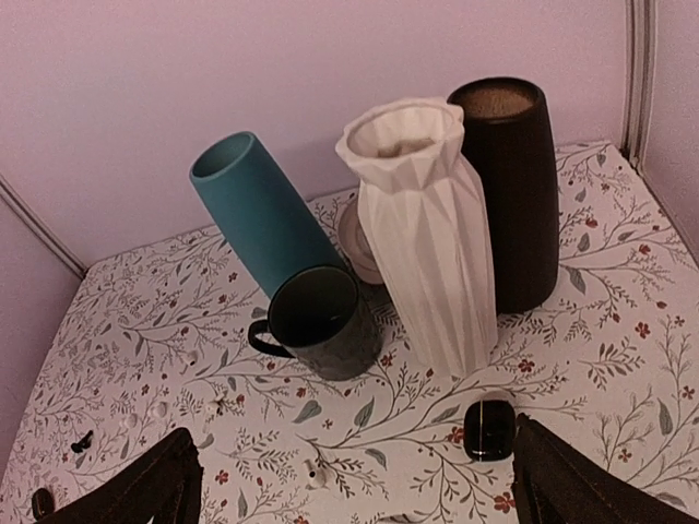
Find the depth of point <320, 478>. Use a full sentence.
In camera coordinates, point <320, 478> has a depth of 300 millimetres.
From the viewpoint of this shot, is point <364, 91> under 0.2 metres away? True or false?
false
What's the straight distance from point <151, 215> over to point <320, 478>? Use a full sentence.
The real-world distance between point <151, 215> and point <320, 478> is approximately 579 millimetres.
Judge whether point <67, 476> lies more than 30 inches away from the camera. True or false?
false
